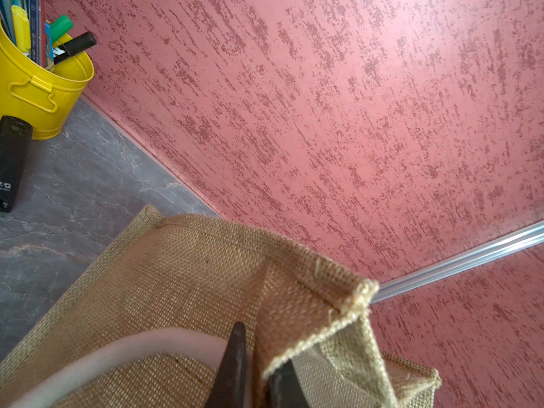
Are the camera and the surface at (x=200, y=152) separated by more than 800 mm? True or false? False.
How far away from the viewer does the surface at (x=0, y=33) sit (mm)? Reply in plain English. The surface at (x=0, y=33) sits 220 mm from the camera.
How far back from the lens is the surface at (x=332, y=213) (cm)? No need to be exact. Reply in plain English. The range from the camera to the surface at (x=332, y=213) is 62 cm.
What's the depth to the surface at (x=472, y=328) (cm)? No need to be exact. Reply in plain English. In camera coordinates, the surface at (x=472, y=328) has a depth of 65 cm.
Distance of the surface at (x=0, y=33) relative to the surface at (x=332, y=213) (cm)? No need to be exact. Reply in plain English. Straight-line distance, the surface at (x=332, y=213) to the surface at (x=0, y=33): 63 cm.
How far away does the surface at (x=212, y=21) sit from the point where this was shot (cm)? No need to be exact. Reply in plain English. The z-distance from the camera to the surface at (x=212, y=21) is 37 cm.
